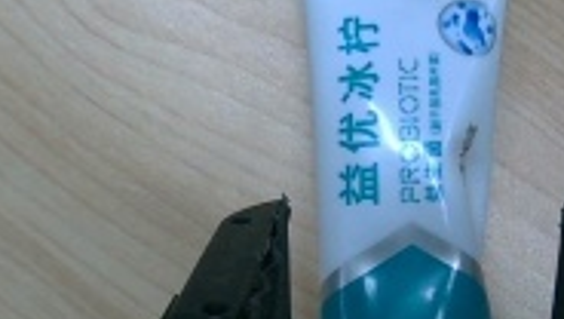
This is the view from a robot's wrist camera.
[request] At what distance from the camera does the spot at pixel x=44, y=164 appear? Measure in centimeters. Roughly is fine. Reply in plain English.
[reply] Measured from the camera, the spot at pixel x=44, y=164 is 15 cm away.
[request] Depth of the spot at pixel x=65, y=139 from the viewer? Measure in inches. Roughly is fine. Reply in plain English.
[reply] The distance from the camera to the spot at pixel x=65, y=139 is 6 in.
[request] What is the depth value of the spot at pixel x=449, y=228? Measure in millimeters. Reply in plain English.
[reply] The distance between the lens and the spot at pixel x=449, y=228 is 122 mm.
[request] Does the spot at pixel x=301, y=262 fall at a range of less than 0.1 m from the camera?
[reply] No.
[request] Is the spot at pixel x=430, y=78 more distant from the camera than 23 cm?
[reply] No.
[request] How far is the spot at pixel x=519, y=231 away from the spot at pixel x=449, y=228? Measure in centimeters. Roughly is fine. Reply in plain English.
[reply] The distance of the spot at pixel x=519, y=231 from the spot at pixel x=449, y=228 is about 3 cm.
